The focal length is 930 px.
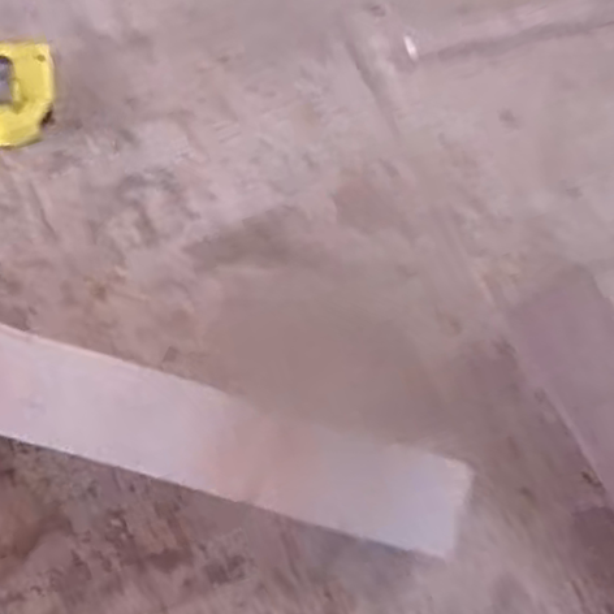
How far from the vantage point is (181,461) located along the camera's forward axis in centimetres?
54.2

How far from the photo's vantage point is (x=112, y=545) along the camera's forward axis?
573mm

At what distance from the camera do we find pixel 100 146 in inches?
25.08

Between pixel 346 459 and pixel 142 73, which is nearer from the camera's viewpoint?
pixel 346 459

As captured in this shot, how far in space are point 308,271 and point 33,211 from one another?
19.3cm

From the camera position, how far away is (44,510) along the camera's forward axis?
57.1 cm

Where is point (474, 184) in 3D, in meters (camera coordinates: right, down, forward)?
(0.114, -0.085, 0.681)

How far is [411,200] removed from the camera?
66.9 centimetres

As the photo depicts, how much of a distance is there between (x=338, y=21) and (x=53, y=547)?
0.42 meters

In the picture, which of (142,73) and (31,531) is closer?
(31,531)

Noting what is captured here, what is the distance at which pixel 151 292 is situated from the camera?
620 mm

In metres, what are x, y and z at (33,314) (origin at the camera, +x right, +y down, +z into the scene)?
(-0.182, 0.004, 0.600)

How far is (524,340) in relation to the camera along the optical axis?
62.7 centimetres

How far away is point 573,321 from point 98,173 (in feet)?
1.07

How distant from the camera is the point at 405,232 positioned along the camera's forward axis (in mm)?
662

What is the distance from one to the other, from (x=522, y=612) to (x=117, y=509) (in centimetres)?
27.0

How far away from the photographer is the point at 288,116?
0.67 m

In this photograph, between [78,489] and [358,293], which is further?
[358,293]

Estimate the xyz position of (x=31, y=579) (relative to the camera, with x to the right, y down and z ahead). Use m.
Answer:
(-0.173, 0.173, 0.559)

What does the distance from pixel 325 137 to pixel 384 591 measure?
313 mm

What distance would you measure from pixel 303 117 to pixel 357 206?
0.07 meters
